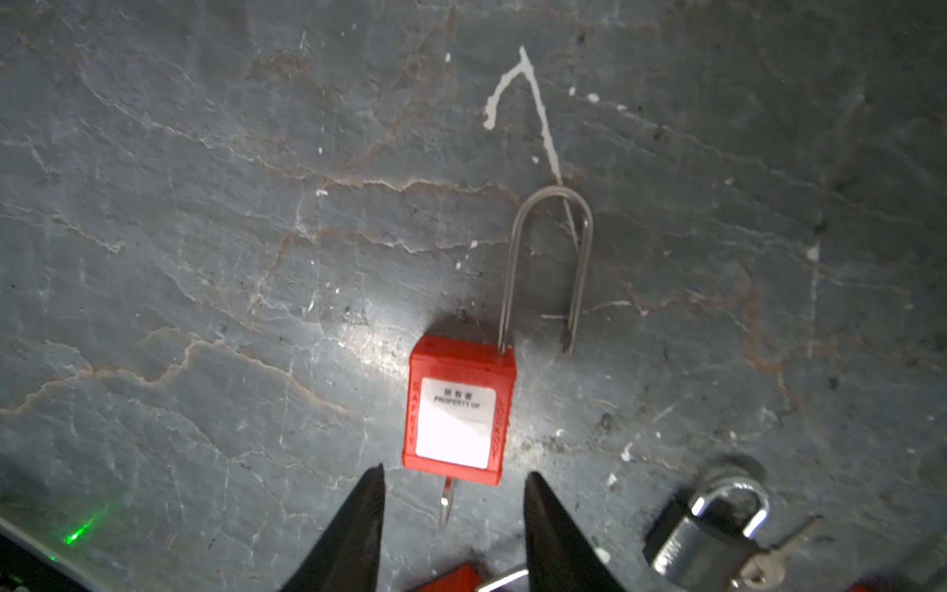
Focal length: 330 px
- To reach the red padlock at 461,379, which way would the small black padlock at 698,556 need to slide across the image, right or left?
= left
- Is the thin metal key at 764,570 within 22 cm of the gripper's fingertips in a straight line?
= Yes.
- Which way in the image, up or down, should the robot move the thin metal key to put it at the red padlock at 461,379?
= up
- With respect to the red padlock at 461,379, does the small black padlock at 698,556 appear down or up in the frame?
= down
